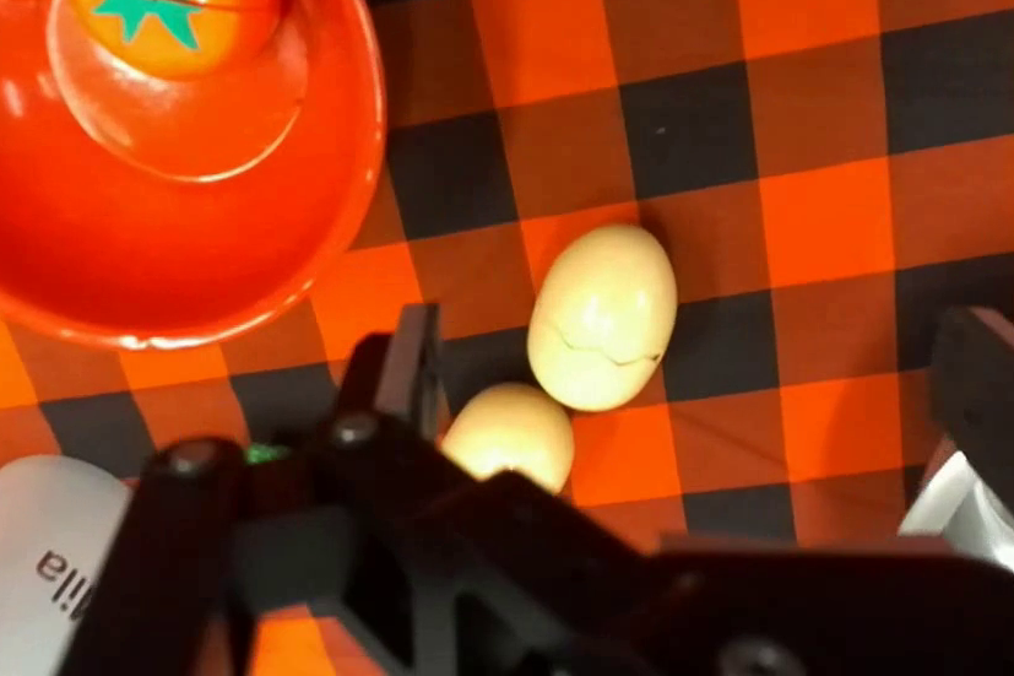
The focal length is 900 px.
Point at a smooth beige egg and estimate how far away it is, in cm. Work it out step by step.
Position in the image: (602, 322)
Opposite edges: (569, 405), (637, 228)
Apparent size = sqrt((637 - 569)^2 + (405 - 228)^2) = 190 px
Actual size ≈ 6.0 cm
Depth = focal length * actual size / apparent size = 900 * 6.0 / 190 = 28.4 cm
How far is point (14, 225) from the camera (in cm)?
28.7
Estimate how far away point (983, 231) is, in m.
0.291
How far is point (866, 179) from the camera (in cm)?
28.8
